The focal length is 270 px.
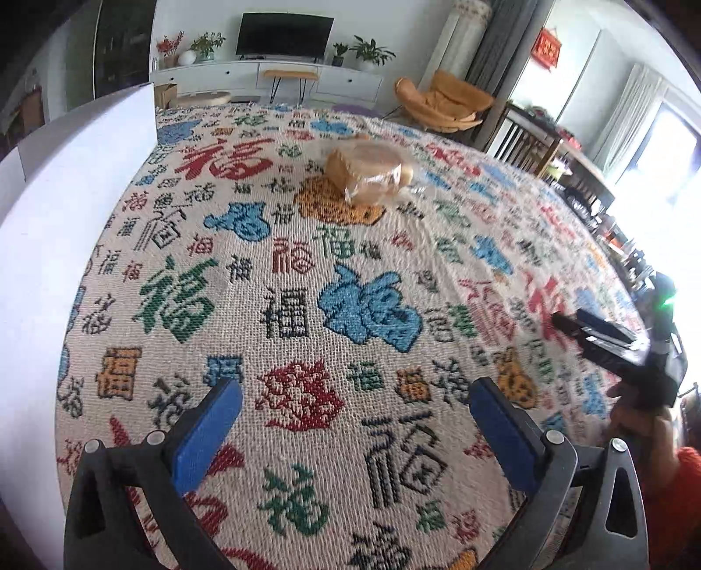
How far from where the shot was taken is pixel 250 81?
177.5 cm

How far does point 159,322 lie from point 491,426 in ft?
0.636

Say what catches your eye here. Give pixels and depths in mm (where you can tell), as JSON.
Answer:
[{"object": "white box wall", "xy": [65, 210]}, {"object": "patterned tablecloth", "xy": [306, 280], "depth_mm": 196}, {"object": "dark wooden shelf", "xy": [534, 144], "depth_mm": 1494}]

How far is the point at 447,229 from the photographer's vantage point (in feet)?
0.929

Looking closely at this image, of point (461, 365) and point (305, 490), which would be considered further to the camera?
point (461, 365)

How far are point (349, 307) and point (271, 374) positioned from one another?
0.240 ft

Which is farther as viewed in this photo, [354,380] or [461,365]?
[461,365]

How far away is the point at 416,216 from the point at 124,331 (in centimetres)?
29.1

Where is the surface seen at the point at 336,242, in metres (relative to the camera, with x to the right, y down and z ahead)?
(-0.015, -0.052, 0.228)

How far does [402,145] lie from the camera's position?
41.3 centimetres

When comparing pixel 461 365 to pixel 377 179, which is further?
pixel 377 179

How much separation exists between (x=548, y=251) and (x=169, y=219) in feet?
1.641

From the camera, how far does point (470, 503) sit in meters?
0.127

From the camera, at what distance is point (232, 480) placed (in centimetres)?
10.9

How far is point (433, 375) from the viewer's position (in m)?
0.176

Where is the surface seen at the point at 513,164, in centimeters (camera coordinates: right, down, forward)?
(132.2, -115.2, 175.8)

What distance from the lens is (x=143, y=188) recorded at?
21.1 cm

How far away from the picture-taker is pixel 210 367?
0.142m
